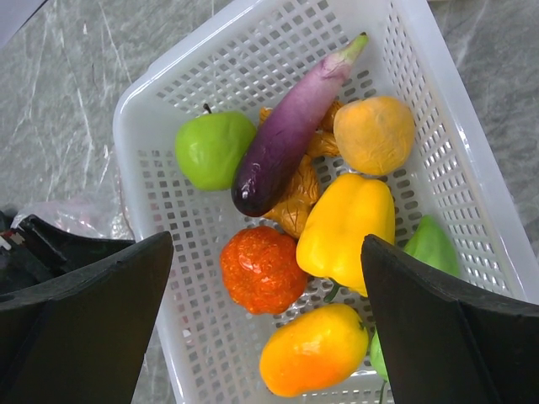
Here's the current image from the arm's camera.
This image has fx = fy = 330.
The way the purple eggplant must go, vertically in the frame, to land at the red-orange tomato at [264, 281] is down.
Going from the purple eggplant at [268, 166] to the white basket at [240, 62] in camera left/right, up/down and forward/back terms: 0.024 m to the left, 0.090 m up and 0.016 m forward.
